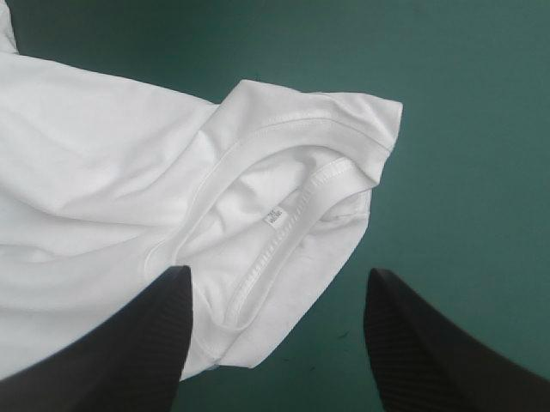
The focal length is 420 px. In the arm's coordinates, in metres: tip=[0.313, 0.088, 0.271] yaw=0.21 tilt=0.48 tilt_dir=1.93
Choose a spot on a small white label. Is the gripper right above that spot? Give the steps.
Small white label: pixel (272, 215)
Going straight down, the gripper lands at: (294, 258)
Error right in the image ≈ -0.016 m
Error up in the image ≈ 0.030 m
Image right, in the arm's axes = (cos(yaw), sin(yaw)) = (cos(0.21), sin(0.21)) = (0.978, 0.208)
Image up, in the arm's axes = (-sin(yaw), cos(yaw)) = (-0.208, 0.978)
Move = error right × image right + error up × image up = -0.016 × (0.978, 0.208) + 0.030 × (-0.208, 0.978) = (-0.022, 0.026) m
New position = tip + move = (0.313, 0.088) + (-0.022, 0.026) = (0.291, 0.114) m
Distance to move = √((-0.022)² + 0.026²) = 0.034 m
Lined up (within 0.02 m)? 0.034 ≥ 0.02, so no
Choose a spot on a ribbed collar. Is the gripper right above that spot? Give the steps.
Ribbed collar: pixel (257, 266)
Going straight down, the gripper lands at: (294, 258)
Error right in the image ≈ -0.026 m
Error up in the image ≈ -0.006 m
Image right, in the arm's axes = (cos(yaw), sin(yaw)) = (cos(0.21), sin(0.21)) = (0.978, 0.208)
Image up, in the arm's axes = (-sin(yaw), cos(yaw)) = (-0.208, 0.978)
Move = error right × image right + error up × image up = -0.026 × (0.978, 0.208) + (-0.006) × (-0.208, 0.978) = (-0.024, -0.011) m
New position = tip + move = (0.313, 0.088) + (-0.024, -0.011) = (0.289, 0.077) m
Distance to move = √((-0.024)² + (-0.011)²) = 0.026 m
Lined up (within 0.02 m)? 0.026 ≥ 0.02, so no
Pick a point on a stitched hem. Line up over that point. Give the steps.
Stitched hem: pixel (340, 136)
Going straight down, the gripper lands at: (294, 258)
Error right in the image ≈ 0.031 m
Error up in the image ≈ 0.084 m
Image right, in the arm's axes = (cos(yaw), sin(yaw)) = (cos(0.21), sin(0.21)) = (0.978, 0.208)
Image up, in the arm's axes = (-sin(yaw), cos(yaw)) = (-0.208, 0.978)
Move = error right × image right + error up × image up = 0.031 × (0.978, 0.208) + 0.084 × (-0.208, 0.978) = (0.013, 0.089) m
New position = tip + move = (0.313, 0.088) + (0.013, 0.089) = (0.326, 0.177) m
Distance to move = √(0.013² + 0.089²) = 0.090 m
Lined up before the move (within 0.02 m)? 0.090 ≥ 0.02, so no
